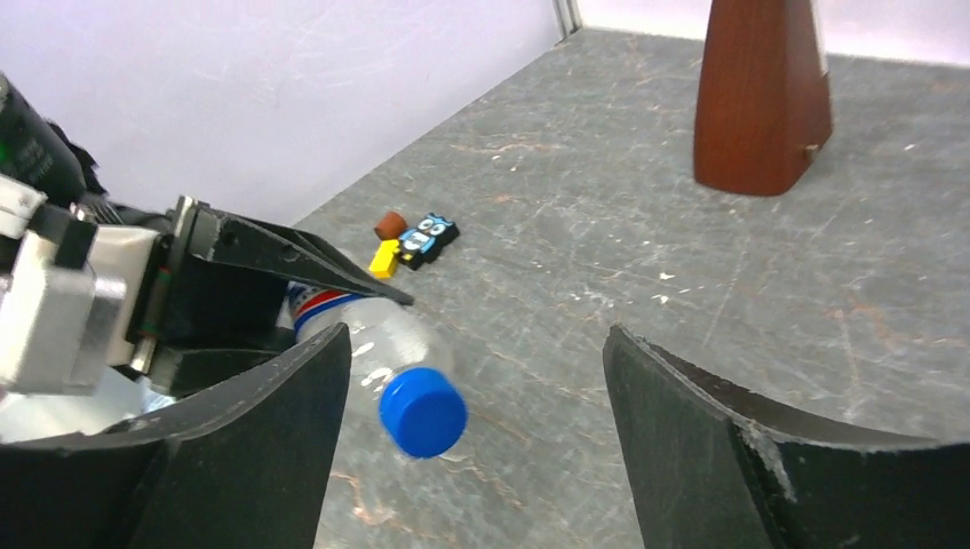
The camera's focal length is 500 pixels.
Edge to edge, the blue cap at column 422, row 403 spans 2.8 centimeters.
